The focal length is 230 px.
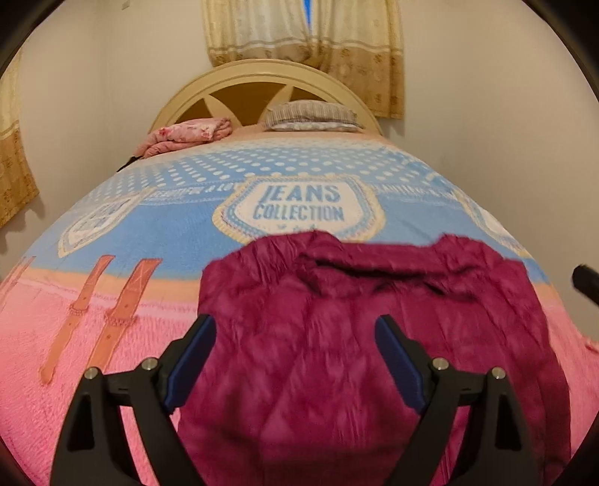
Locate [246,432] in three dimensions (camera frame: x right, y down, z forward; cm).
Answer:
(-3.1, 12.1, 11.9)

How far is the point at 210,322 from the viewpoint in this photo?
101 mm

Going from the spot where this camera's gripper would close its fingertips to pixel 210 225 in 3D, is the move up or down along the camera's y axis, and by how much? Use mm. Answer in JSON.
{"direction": "up", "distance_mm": 88}

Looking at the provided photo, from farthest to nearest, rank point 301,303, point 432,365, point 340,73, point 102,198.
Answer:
1. point 340,73
2. point 102,198
3. point 301,303
4. point 432,365

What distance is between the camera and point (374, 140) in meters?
1.006

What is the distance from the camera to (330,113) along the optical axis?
3.921 feet

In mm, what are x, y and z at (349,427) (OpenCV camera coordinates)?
(40, 122, 123)

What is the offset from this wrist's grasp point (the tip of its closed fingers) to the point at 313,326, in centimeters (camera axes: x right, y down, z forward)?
(1.8, 2.7, 5.8)

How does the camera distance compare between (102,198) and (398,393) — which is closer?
(398,393)

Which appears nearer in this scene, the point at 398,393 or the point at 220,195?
the point at 398,393

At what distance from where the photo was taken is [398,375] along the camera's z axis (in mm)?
76

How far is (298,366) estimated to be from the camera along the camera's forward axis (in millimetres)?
159

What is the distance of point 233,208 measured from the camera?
1.447 ft

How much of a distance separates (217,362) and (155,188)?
627 millimetres

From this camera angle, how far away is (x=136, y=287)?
276mm

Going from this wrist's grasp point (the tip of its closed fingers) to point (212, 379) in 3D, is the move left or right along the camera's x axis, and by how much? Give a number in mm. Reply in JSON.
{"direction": "left", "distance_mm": 60}

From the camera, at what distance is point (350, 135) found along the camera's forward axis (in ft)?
3.553

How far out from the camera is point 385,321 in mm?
98

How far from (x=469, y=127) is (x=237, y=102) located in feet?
5.699

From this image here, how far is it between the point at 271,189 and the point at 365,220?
0.756 ft

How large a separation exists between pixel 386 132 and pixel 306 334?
1837 mm

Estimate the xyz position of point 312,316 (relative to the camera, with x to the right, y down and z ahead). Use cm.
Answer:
(1.7, 5.5, 19.7)

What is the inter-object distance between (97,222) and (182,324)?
496 mm

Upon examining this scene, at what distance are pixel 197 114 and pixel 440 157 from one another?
80.07 inches

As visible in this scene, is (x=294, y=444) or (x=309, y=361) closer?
(x=294, y=444)

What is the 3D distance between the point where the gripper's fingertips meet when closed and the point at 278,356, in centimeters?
5.5

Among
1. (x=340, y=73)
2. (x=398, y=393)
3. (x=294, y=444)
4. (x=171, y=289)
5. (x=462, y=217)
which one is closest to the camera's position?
(x=294, y=444)
